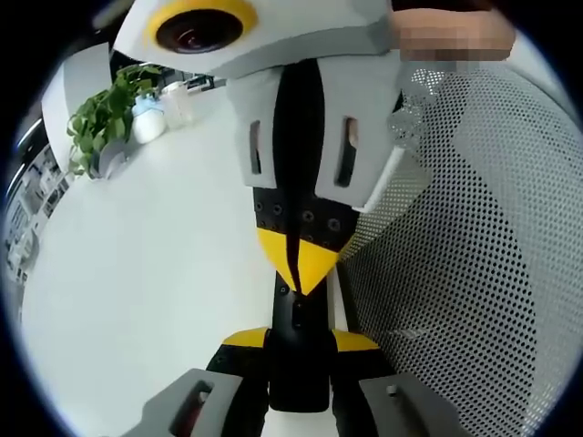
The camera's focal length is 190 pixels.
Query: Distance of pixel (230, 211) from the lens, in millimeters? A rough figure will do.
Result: From the viewpoint of this photo, pixel (230, 211) is 198 mm away.
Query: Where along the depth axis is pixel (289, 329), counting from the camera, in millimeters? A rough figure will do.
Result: In this image, the depth of pixel (289, 329) is roughly 101 mm.
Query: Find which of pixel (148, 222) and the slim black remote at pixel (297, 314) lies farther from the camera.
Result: Out of pixel (148, 222) and the slim black remote at pixel (297, 314), the one further from the camera is pixel (148, 222).
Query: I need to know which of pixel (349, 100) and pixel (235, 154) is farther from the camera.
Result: Between pixel (349, 100) and pixel (235, 154), the object deeper in the scene is pixel (235, 154).
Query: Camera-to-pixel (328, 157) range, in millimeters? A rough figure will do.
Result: The camera sees pixel (328, 157) at a depth of 74 mm.
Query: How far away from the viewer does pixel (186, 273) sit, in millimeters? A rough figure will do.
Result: Pixel (186, 273) has a depth from the camera of 152 mm.
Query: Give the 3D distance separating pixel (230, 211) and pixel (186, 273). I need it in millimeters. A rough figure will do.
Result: The estimated distance from pixel (186, 273) to pixel (230, 211) is 81 mm.
